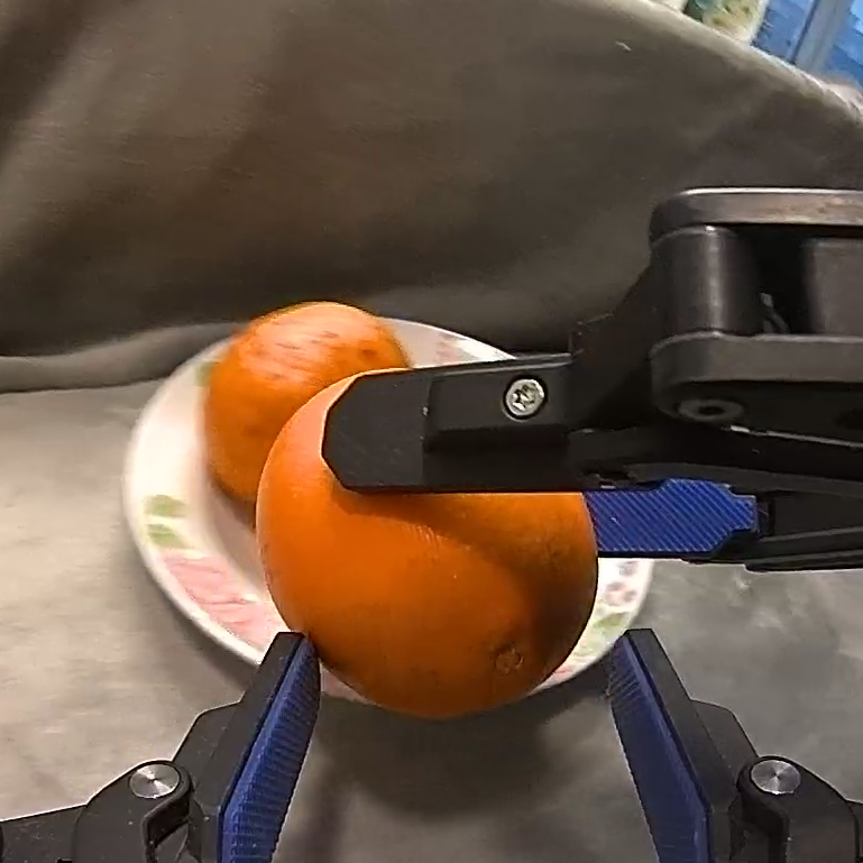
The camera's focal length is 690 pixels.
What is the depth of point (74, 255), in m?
0.232
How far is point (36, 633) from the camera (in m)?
0.178
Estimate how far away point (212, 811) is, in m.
0.073
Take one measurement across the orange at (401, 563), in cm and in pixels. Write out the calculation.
Actual size ≈ 6.4 cm
Endpoints: (258, 499), (574, 642)
Size in pixels = √((574 - 258)² + (642 - 499)²) = 347 px
